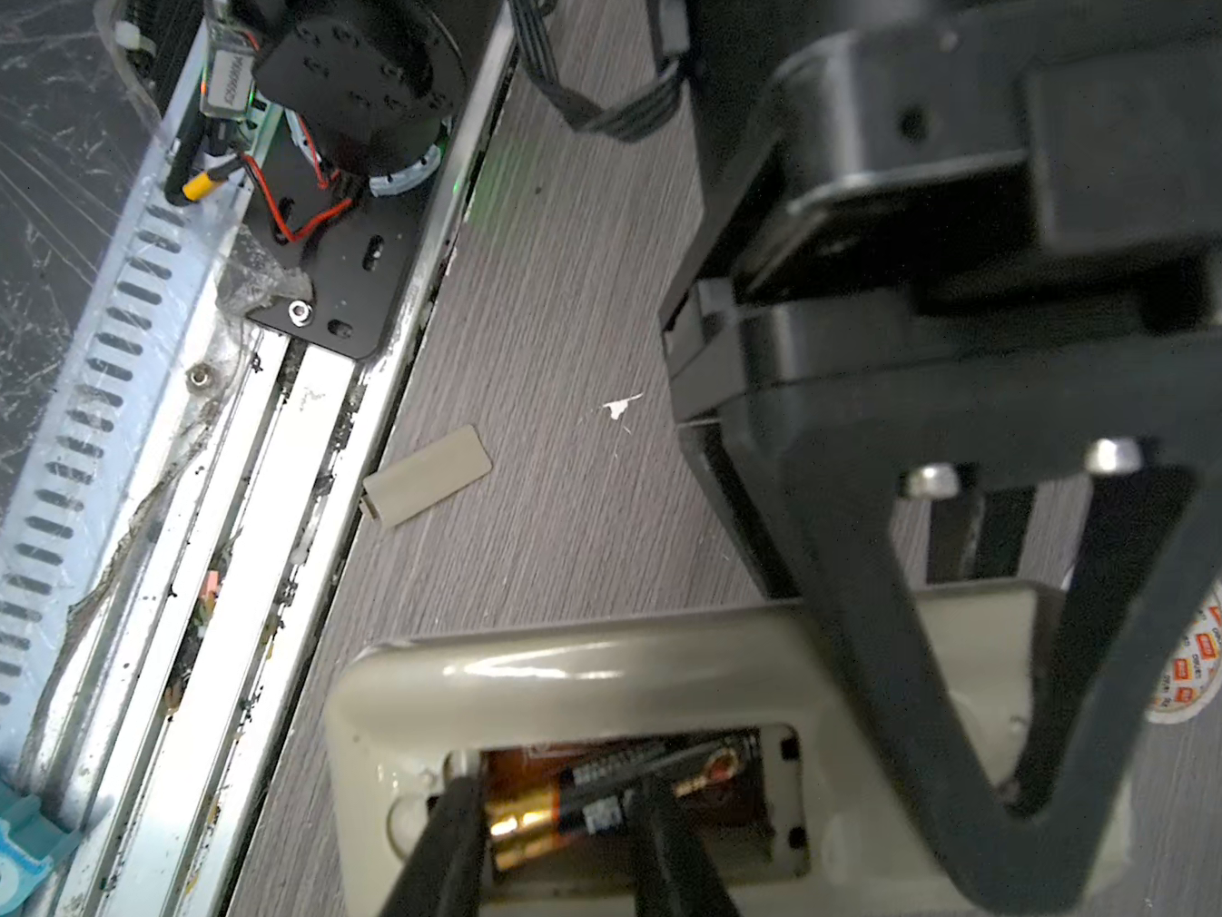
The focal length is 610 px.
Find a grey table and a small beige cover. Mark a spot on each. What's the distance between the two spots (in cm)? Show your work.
Grey table: at (578, 285), depth ≈ 30.4 cm
Small beige cover: at (426, 478), depth ≈ 28.5 cm
Offset across the image ≈ 11.4 cm
Depth offset = 30.4 - 28.5 = 1.9 cm
Straight-line distance = √(offset across the image² + depth offset²) = √(11.4² + 1.9²) = 11.6 cm
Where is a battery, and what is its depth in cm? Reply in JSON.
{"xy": [539, 832], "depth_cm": 9.9}
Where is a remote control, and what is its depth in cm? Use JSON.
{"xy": [578, 680], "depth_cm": 10.0}
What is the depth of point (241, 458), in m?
0.272
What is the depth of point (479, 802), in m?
0.090
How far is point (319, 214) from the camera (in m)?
0.269
